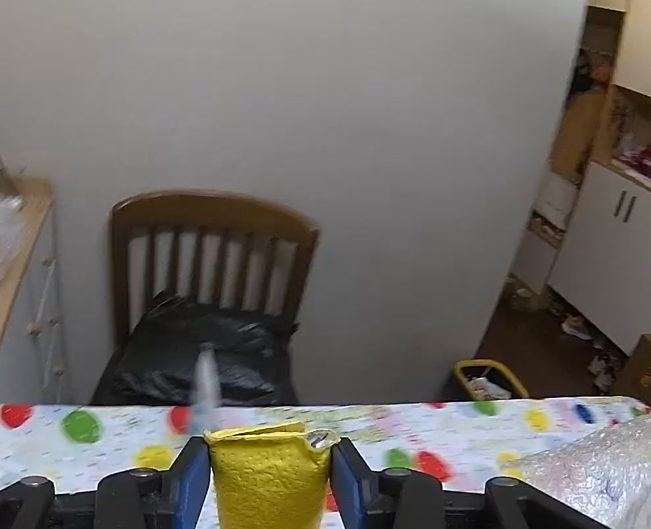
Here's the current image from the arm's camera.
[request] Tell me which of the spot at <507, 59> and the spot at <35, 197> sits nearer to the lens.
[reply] The spot at <35, 197>.
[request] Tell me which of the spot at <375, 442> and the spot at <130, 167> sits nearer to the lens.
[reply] The spot at <375, 442>.
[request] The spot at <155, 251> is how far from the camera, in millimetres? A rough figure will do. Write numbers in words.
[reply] One thousand fifty-eight millimetres.
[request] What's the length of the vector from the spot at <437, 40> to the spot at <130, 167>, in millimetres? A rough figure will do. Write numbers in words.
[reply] Seven hundred fifty-six millimetres.
